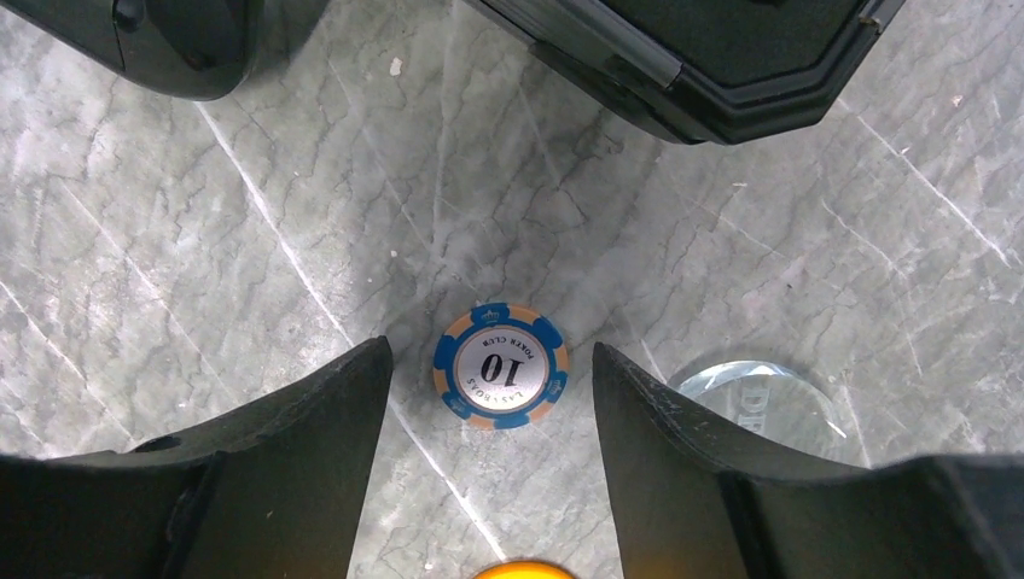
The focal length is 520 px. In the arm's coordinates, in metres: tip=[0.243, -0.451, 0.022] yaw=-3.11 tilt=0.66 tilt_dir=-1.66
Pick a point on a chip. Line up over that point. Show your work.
Chip: at (499, 355)
Spot straight below the gripper: (488, 349)
Offset right in the picture ≈ 0.003 m
Offset up in the picture ≈ -0.002 m
Picture right, in the arm's axes = (cos(yaw), sin(yaw)) = (cos(-3.11), sin(-3.11)) = (-1.000, -0.032)
Picture up, in the arm's axes = (-sin(yaw), cos(yaw)) = (0.032, -1.000)
Move = offset right · picture right + offset up · picture up = 0.003 · (-1.000, -0.032) + (-0.002) · (0.032, -1.000) = (-0.003, 0.002) m
New position = tip + move = (0.243, -0.451) + (-0.003, 0.002) = (0.240, -0.449) m
Distance to move = √((-0.003)² + 0.002²) = 0.004 m
Already lined up (within 0.02 m)? 0.004 < 0.02, so yes
